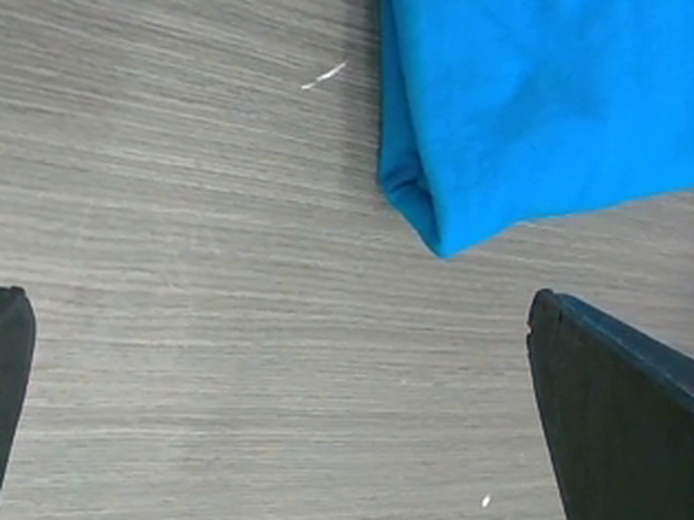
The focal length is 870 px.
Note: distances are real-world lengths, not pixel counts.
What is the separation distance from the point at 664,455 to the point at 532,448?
0.373 meters

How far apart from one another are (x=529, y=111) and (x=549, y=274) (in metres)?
0.114

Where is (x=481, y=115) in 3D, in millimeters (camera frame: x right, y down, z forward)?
(51, -55, 332)

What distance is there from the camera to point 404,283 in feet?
1.257

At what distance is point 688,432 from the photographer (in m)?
0.094

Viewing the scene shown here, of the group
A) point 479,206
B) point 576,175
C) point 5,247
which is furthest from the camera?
point 576,175

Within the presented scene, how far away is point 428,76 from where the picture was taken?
319 millimetres

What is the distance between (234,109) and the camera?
316 millimetres

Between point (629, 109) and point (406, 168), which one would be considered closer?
point (406, 168)

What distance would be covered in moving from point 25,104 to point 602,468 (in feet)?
0.734

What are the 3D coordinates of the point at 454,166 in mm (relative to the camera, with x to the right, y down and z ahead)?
(40, -36, 327)

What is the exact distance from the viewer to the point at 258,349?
351 mm

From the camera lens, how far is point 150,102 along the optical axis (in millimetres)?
298

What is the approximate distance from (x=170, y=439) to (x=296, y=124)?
0.132m

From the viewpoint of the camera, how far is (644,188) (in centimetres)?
40.5

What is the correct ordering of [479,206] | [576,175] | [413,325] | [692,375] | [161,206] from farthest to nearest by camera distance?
[413,325] > [576,175] > [479,206] > [161,206] > [692,375]

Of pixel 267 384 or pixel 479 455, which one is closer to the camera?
pixel 267 384

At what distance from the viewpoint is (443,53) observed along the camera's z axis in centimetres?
32.1

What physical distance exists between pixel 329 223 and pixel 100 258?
0.313 ft

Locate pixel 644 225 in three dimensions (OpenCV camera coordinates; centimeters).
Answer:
(15.5, -1.8, 46.2)

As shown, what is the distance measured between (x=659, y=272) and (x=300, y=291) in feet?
0.739

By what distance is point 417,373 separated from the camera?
40.2 centimetres

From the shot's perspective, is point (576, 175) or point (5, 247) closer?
point (5, 247)
